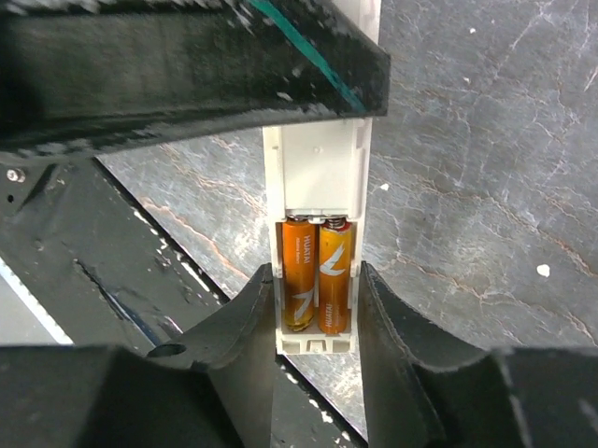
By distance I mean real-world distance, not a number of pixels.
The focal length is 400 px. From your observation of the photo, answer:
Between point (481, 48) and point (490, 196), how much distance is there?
8.1cm

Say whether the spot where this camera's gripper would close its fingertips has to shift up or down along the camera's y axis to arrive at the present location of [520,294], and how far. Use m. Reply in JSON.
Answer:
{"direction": "down", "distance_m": 0.022}

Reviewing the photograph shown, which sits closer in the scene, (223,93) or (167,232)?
(223,93)

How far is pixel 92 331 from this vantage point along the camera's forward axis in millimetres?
308

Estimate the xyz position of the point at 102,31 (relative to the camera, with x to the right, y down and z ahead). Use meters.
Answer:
(-0.033, -0.033, 0.070)

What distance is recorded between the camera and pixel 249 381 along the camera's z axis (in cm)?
7.3

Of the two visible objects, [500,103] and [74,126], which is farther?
[500,103]

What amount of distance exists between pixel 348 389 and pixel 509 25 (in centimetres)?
23.0

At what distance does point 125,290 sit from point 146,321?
2.7cm

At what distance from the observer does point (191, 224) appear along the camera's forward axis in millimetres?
278

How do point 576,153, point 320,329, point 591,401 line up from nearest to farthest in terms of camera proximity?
point 591,401
point 320,329
point 576,153

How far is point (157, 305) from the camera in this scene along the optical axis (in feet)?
0.952

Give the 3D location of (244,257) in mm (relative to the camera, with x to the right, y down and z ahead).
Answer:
(-35, 22, 268)

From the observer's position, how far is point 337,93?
0.083m

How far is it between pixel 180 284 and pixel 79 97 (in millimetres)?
222

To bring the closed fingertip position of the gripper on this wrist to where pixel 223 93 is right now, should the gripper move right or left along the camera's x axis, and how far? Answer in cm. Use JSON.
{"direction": "left", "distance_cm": 2.2}

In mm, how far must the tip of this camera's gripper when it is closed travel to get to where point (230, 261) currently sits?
133

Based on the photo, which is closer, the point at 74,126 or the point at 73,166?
the point at 74,126

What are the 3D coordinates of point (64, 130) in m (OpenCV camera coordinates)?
(-0.042, -0.017, 0.075)

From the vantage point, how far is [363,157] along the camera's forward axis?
0.109 metres

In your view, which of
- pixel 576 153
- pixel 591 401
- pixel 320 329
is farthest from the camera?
pixel 576 153

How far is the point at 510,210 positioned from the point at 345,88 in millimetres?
171

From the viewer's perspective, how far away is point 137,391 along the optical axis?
0.037 metres

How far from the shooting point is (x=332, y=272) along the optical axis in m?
0.128

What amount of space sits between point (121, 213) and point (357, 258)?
0.220 metres

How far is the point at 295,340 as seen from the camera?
0.137 meters

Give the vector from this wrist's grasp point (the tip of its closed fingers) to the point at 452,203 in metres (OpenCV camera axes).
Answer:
(0.080, -0.029, 0.074)
